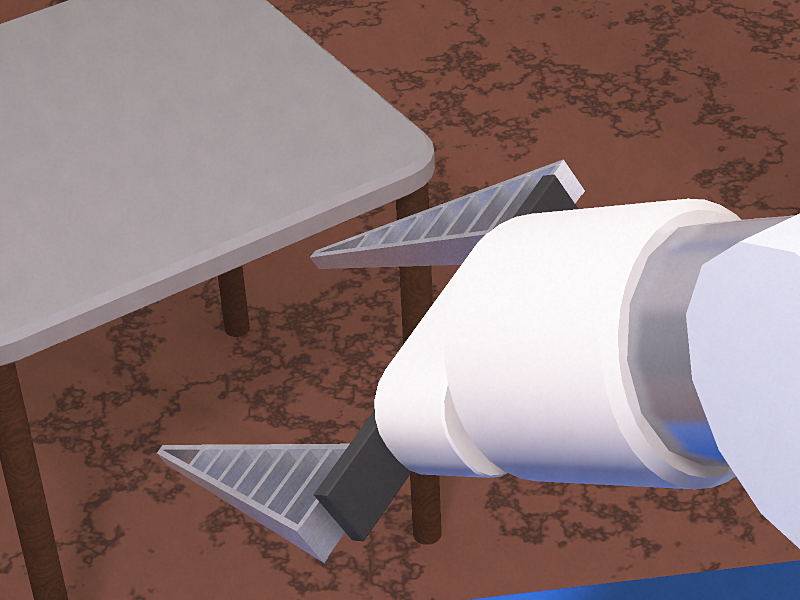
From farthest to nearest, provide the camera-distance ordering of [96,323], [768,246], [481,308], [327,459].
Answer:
[96,323] > [327,459] > [481,308] > [768,246]

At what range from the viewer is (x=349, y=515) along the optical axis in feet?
1.727

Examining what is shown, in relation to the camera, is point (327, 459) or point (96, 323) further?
point (96, 323)

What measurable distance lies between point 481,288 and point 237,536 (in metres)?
1.433

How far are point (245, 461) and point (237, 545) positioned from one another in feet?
4.381

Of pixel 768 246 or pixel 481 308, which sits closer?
pixel 768 246

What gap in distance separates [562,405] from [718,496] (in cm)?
147.5

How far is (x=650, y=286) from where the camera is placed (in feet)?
1.535

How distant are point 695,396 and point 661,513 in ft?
4.833

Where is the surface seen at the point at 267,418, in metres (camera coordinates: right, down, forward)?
(-0.139, 0.125, 2.032)

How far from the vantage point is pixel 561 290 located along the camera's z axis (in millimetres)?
480

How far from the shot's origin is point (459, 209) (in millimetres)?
621

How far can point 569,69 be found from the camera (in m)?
2.517

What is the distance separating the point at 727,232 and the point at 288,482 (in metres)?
0.154

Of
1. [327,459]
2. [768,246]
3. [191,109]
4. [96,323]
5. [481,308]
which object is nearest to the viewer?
[768,246]

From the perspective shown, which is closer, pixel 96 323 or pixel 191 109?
pixel 96 323

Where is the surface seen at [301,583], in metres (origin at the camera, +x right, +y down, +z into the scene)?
(-0.095, 0.272, 1.854)

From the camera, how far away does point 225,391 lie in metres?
2.067

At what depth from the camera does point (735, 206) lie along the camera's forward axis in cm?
227.9

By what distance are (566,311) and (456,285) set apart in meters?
0.044

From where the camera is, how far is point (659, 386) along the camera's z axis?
1.521 ft

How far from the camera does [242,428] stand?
202.2 cm

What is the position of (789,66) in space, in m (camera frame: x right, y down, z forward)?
(0.504, -0.302, 2.501)
